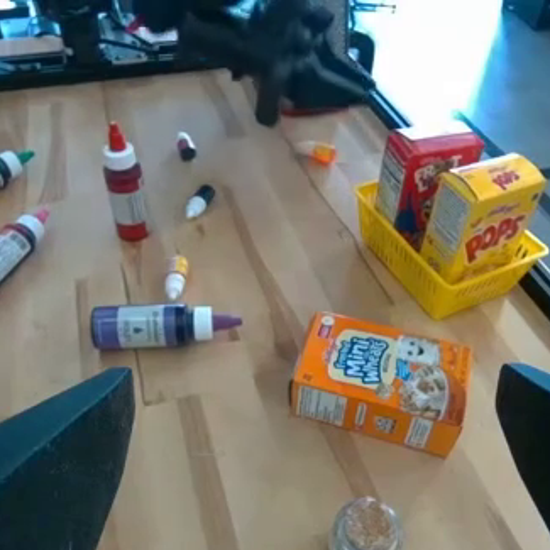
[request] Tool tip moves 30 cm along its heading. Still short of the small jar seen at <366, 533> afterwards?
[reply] Nope.
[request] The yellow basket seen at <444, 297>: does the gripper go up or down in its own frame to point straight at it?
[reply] Down.
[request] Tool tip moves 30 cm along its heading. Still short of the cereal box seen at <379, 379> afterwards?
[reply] Nope.
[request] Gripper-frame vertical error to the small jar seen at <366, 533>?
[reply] Down 17.2 cm.
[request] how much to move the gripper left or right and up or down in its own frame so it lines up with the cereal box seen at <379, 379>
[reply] Right 6.2 cm, then down 13.5 cm.
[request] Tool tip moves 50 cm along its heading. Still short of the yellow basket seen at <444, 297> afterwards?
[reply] Nope.
